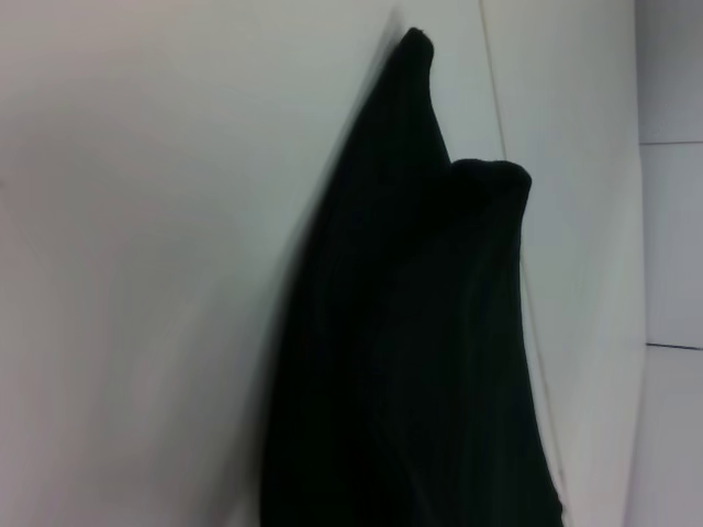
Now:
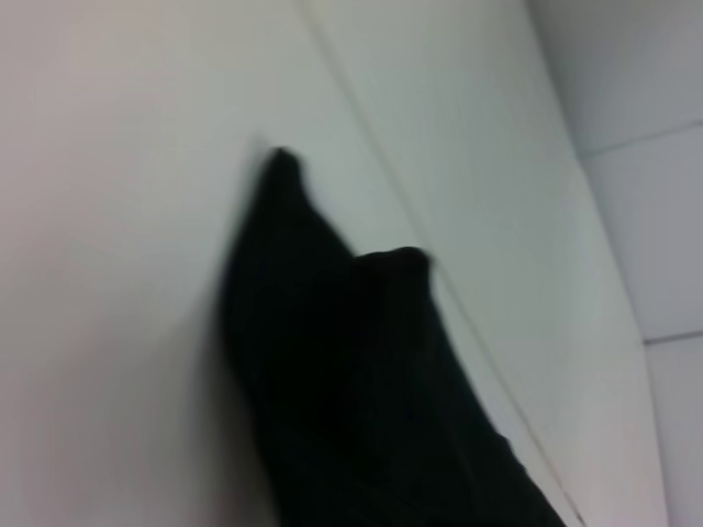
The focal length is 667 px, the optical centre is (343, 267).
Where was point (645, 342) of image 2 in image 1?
[647, 344]
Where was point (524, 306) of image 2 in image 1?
[562, 266]
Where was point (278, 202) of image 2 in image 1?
[403, 82]
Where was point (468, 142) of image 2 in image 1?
[557, 92]
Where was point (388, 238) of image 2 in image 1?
[475, 155]
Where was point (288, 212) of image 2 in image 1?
[409, 94]
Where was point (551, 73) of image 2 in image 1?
[638, 54]
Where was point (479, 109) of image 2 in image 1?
[573, 64]
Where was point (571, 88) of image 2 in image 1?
[653, 75]
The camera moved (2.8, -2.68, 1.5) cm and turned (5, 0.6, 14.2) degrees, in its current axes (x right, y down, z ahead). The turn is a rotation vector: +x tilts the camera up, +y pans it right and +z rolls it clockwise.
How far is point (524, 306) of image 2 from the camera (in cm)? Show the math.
In image 1: (562, 266)
Lens distortion: small
With the camera's turn undone = (562, 266) rotated by (-5, -0.6, -14.2) degrees = (555, 271)
Disparity in y = 271 - 306 = -35 px
Pixels from centre = 271 - 267 = 4 px
Depth = (focal length * move down - pixels from centre * move ahead) / disparity = (667 * (-2.68) - 4 * 1.5) / (-35) = (-1787.56 - 6) / (-35) = -1793.56 / (-35) = 51.2 cm
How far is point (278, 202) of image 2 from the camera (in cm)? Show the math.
In image 1: (403, 82)
Lens distortion: small
With the camera's turn undone = (403, 82) rotated by (-5, -0.6, -14.2) degrees = (356, 135)
Disparity in x = 356 - 278 = 78 px
Pixels from centre = 356 - 343 = 13 px
Depth = (focal length * move right - pixels from centre * move ahead) / disparity = (667 * 2.8 - 13 * 1.5) / 78 = (1867.6 - 19.5) / 78 = 1848.1 / 78 = 23.7 cm
